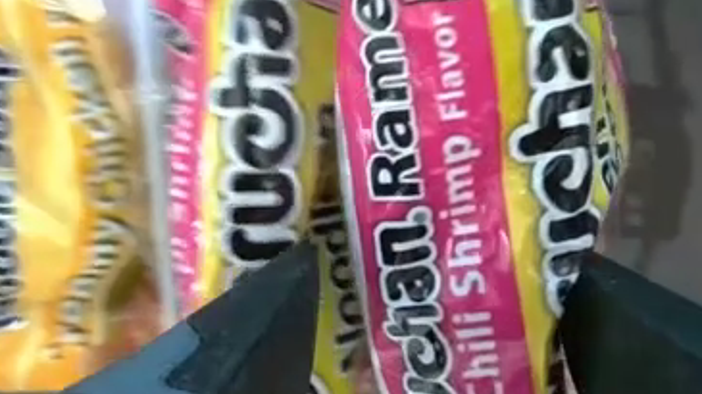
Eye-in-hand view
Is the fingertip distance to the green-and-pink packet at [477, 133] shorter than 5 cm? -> yes
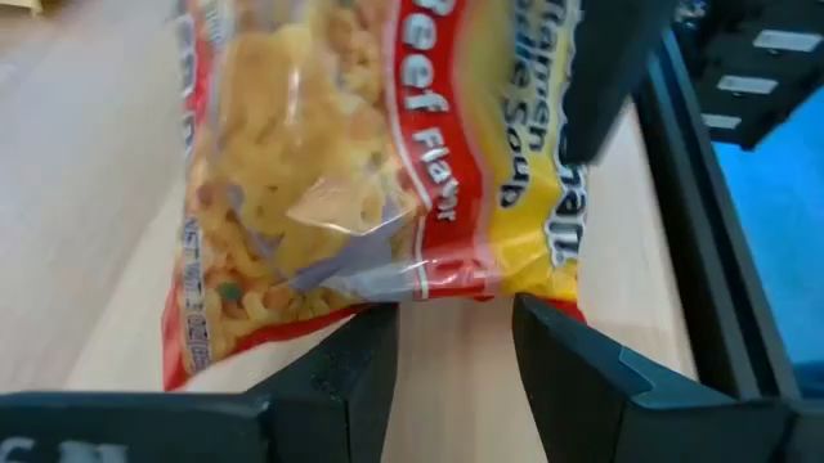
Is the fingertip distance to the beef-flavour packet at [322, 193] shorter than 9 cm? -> yes
